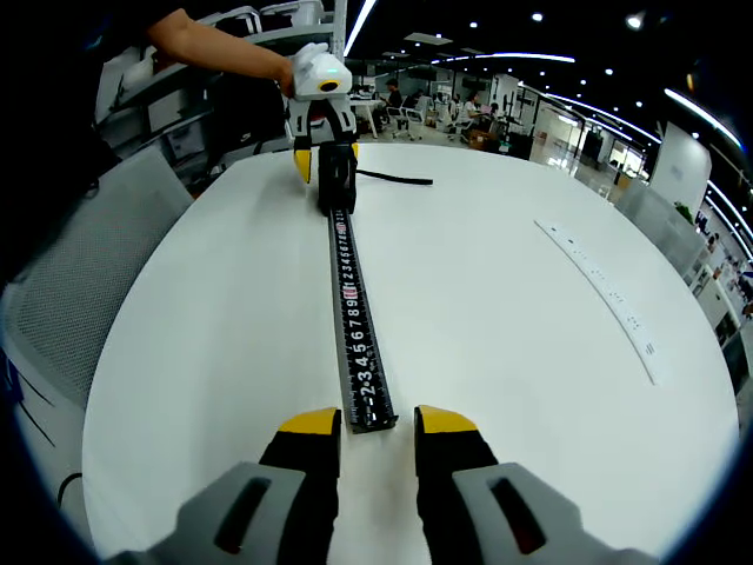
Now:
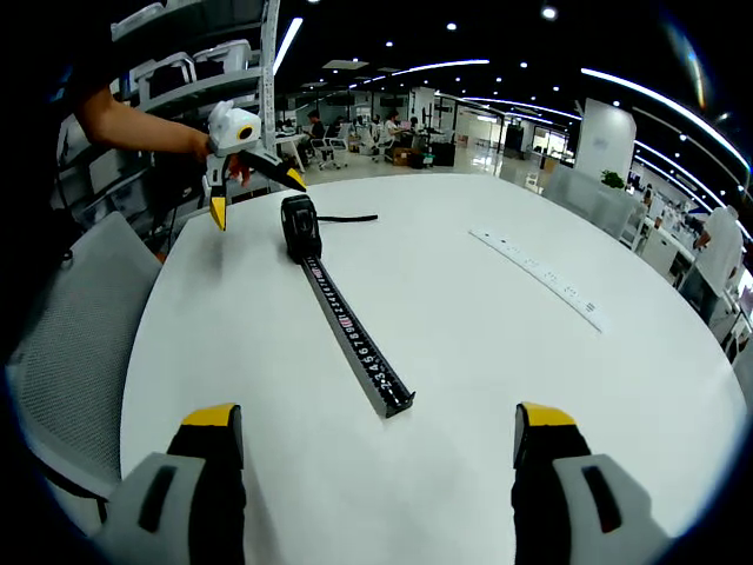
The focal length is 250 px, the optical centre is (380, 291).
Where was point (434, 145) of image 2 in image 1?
[512, 135]
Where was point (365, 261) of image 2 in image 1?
[403, 227]
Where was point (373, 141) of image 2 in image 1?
[451, 119]
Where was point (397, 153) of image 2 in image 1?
[473, 135]
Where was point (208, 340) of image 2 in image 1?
[202, 283]
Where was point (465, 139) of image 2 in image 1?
[544, 136]
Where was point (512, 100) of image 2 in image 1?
[594, 106]
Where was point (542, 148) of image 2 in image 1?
[619, 164]
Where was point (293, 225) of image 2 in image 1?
[326, 171]
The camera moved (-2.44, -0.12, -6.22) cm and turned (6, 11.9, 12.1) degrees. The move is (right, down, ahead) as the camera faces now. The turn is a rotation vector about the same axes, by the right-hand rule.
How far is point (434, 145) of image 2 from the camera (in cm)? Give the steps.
Same point in image 1: (512, 135)
Lens distortion: too large to triangulate
Depth by eye ≈ 428.6 cm
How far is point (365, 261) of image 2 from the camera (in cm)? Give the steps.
Same point in image 1: (403, 227)
Lens distortion: small
Without the rotation = (403, 227) rotated by (-6, -11.9, -12.1) degrees = (340, 256)
Disparity in x = 340 - 365 = -25 px
Pixels from centre = 340 - 380 = -40 px
Depth = (focal length × move right - pixels from centre × move ahead) / disparity = (250 × (-2.44) - (-40) × (-6.22)) / (-25) = (-610 - 248.8) / (-25) = -858.8 / (-25) = 34.4 cm
